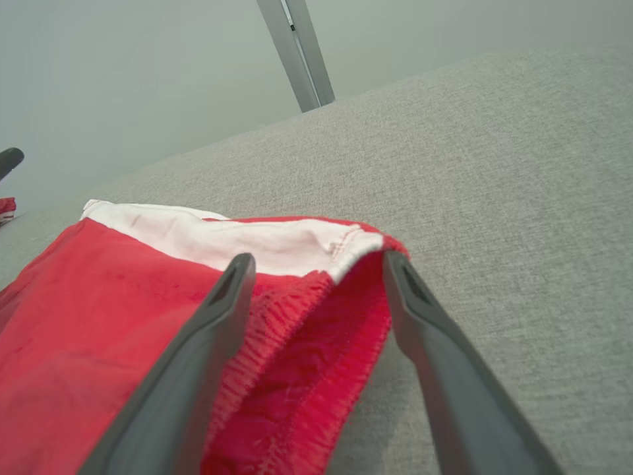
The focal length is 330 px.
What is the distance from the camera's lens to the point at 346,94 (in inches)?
25.18

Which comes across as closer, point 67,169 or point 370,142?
point 370,142

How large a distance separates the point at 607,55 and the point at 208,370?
323 mm

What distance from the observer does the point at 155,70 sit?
0.603m

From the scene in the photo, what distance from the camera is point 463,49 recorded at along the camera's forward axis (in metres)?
0.575

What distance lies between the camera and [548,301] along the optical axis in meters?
0.125

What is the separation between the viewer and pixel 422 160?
0.204 m

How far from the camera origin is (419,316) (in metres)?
0.081

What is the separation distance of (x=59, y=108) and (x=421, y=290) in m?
0.855

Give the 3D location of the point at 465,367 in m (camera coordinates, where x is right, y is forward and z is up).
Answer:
(0.031, 0.068, -0.027)

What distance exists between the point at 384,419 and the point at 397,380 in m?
0.015

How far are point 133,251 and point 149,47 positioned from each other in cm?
54.4

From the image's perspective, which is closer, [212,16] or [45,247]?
[45,247]

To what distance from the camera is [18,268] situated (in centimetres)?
30.2

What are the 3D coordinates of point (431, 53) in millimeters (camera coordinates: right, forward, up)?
(207, 583, 330)

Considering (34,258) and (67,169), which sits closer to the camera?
(34,258)

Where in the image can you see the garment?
[307,330]

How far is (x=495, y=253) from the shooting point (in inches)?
5.72
